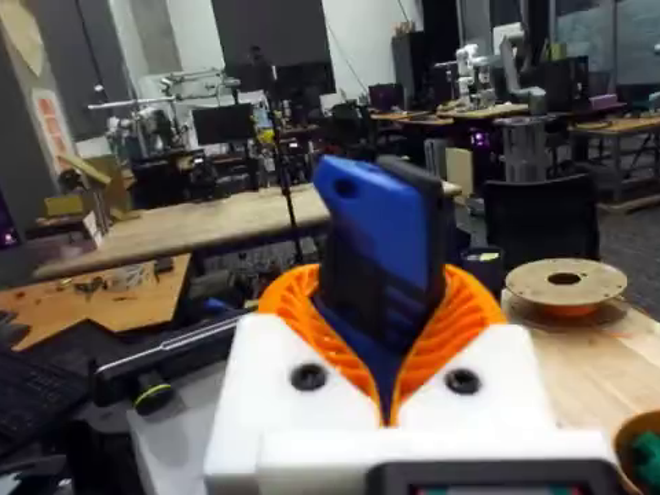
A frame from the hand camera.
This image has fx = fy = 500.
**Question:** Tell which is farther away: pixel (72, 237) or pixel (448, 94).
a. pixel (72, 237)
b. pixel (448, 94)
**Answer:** b.

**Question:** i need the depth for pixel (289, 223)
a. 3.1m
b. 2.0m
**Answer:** b.

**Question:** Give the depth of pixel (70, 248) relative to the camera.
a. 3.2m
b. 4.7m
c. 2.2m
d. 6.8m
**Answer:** c.

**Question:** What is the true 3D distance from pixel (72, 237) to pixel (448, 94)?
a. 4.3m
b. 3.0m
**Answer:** a.

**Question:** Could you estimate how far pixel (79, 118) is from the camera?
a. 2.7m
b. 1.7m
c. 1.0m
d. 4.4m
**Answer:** d.

